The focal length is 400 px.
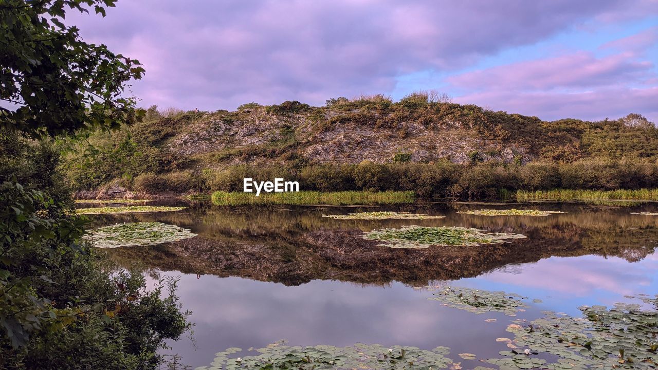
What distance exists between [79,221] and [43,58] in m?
1.94

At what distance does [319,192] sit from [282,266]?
965 inches

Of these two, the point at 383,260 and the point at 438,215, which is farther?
the point at 438,215

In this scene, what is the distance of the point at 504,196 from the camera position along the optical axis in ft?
136

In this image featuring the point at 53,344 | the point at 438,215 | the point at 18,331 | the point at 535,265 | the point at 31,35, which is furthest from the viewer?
the point at 438,215

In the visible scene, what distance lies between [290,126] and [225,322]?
60.1m

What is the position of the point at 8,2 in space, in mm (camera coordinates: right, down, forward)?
(-2894, -1645, 3656)

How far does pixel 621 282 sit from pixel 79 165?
14380 millimetres

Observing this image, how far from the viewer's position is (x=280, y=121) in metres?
68.9

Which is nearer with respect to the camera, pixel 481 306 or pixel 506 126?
pixel 481 306

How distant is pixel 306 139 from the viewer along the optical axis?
202 feet

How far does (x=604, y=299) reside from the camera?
1051cm

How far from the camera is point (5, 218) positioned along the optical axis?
3521 mm

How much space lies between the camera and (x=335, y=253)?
16328 mm

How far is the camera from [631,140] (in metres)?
63.9

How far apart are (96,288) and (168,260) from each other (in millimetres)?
8123

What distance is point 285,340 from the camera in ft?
25.8

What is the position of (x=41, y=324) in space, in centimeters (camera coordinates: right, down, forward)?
(-263, 127, 371)

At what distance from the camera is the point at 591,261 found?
15.1m

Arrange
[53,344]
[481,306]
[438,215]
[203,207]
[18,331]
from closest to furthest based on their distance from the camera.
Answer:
[18,331] < [53,344] < [481,306] < [438,215] < [203,207]

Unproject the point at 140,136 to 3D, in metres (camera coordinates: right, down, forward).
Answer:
(-30.15, -7.78, 64.81)

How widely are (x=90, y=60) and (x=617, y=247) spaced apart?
20.2m

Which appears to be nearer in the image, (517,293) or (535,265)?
(517,293)
